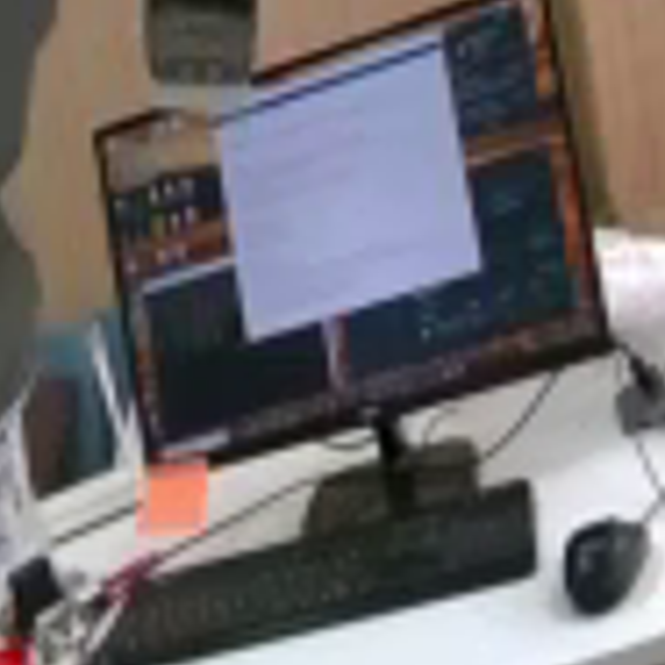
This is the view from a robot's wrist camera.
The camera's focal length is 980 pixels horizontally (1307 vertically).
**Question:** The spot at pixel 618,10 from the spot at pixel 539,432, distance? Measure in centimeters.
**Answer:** 159.3

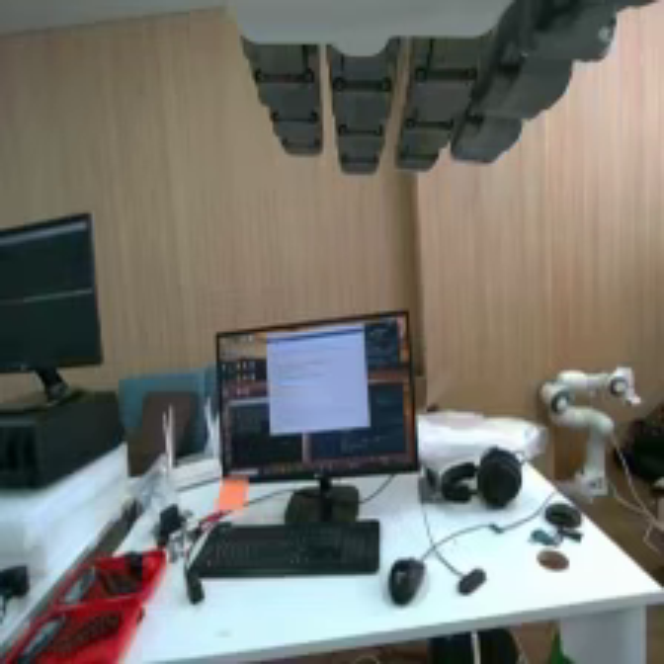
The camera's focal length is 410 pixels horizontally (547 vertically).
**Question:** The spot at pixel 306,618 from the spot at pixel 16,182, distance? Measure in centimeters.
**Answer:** 307.3

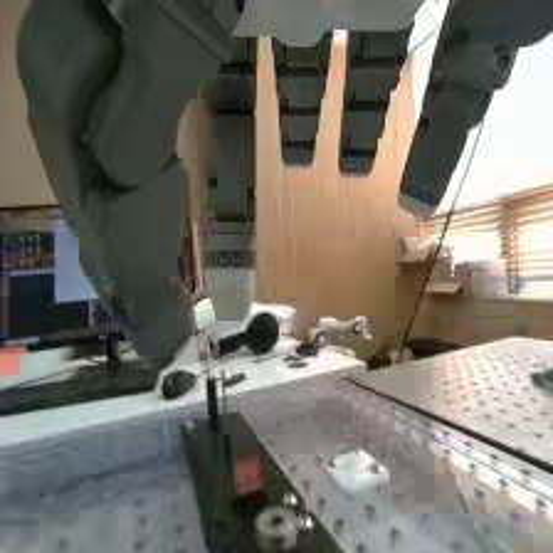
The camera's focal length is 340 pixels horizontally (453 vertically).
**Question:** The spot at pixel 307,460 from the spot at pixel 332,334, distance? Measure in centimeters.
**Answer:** 246.9

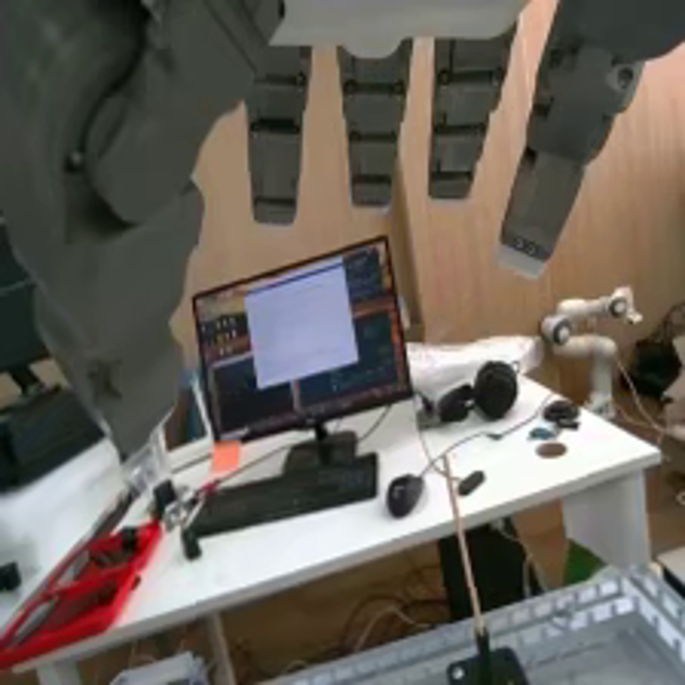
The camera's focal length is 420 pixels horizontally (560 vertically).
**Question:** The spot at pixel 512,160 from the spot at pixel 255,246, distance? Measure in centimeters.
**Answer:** 166.2

